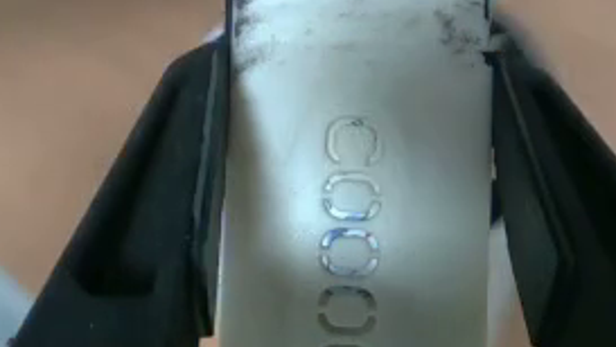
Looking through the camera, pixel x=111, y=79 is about 58.8 centimetres away.
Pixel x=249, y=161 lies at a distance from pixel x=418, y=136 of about 2.9 centimetres.
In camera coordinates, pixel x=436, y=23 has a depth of 12.9 centimetres.
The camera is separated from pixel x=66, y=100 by 57.7 centimetres.
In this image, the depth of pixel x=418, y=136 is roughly 12.7 centimetres.
